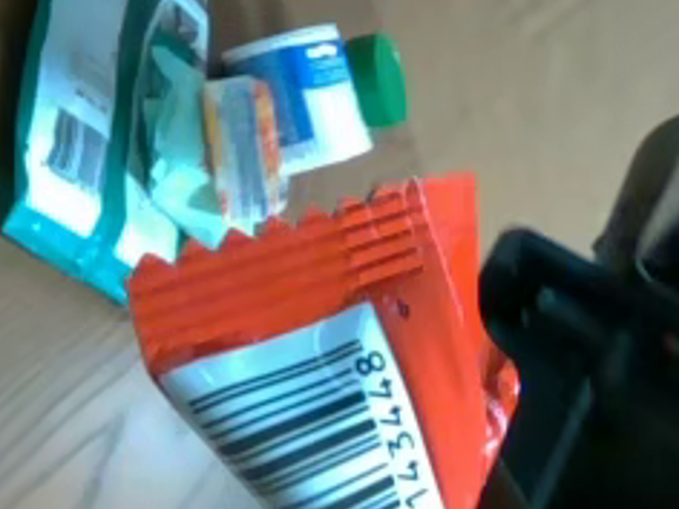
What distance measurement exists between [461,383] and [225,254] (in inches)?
0.79

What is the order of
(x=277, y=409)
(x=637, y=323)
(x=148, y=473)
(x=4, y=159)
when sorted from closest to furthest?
(x=277, y=409)
(x=637, y=323)
(x=4, y=159)
(x=148, y=473)

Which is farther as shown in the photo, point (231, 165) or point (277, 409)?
point (231, 165)

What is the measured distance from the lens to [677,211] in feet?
0.43

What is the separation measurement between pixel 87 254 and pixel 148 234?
0.05 meters

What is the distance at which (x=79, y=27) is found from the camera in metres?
0.42

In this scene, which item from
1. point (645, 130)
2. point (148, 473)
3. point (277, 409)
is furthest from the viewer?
point (645, 130)

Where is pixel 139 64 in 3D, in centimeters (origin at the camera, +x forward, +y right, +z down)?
(46.3, -9.8, -9.4)

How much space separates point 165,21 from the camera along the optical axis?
0.48m

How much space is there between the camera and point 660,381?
0.16 meters

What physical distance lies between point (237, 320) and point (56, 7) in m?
0.39

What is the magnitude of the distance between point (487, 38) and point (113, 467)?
0.60 m

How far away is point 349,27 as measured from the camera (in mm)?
826

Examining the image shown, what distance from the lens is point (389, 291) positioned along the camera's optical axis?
2.64 inches

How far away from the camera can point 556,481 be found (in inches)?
6.74

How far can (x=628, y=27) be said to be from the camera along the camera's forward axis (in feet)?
2.78

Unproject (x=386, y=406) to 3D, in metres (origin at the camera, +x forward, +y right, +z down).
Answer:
(0.066, 0.003, 0.010)

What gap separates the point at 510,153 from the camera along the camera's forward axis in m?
0.92

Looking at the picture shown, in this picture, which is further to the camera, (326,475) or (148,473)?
(148,473)

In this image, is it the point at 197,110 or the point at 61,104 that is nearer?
the point at 61,104

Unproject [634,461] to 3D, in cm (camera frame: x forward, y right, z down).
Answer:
(16.2, 5.1, 3.6)
